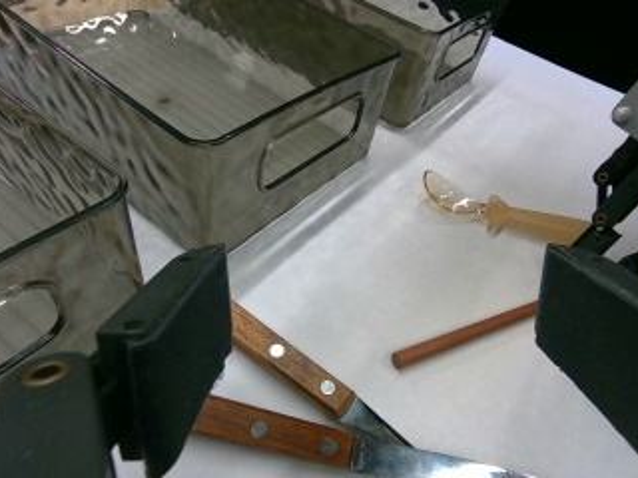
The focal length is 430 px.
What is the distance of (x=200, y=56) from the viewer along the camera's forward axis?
14.12 inches

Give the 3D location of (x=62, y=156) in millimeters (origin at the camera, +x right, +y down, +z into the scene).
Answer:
(-96, -31, 169)

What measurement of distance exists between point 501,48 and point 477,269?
0.352 m

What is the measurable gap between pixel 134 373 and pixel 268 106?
286 mm

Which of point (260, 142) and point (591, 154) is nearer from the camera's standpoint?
point (260, 142)

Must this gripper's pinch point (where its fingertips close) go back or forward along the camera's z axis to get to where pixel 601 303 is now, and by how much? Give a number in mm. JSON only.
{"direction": "back", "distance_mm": 37}

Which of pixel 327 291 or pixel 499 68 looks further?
pixel 499 68

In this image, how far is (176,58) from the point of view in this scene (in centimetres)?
35.1

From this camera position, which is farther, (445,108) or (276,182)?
(445,108)

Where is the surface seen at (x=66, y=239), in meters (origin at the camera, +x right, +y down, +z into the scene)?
(-0.076, 0.000, 0.136)

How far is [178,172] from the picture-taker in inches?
7.34

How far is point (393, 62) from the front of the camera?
246 millimetres

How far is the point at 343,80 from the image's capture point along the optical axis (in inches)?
8.63

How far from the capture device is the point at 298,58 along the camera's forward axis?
307 millimetres

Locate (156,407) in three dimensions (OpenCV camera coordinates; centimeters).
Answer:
(-2.5, 2.6, 6.8)

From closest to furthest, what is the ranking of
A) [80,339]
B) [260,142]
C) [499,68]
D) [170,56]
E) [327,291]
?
[80,339] < [260,142] < [327,291] < [170,56] < [499,68]

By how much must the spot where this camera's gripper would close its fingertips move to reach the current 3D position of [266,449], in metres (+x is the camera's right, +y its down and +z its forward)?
(-0.037, 0.070, 0.049)

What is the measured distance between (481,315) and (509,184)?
0.129 meters

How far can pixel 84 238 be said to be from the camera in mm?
141

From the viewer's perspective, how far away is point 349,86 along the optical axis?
226 millimetres

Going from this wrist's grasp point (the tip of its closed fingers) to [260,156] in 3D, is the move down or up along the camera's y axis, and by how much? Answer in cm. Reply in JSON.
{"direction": "up", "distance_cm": 4.5}

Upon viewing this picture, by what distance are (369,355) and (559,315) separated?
125 millimetres

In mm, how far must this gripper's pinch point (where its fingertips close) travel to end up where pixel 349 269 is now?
124

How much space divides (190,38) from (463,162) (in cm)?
25.0

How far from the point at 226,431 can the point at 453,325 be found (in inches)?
4.84

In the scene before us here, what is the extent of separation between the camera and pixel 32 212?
227mm

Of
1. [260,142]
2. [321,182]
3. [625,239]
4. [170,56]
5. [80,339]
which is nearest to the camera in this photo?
[80,339]
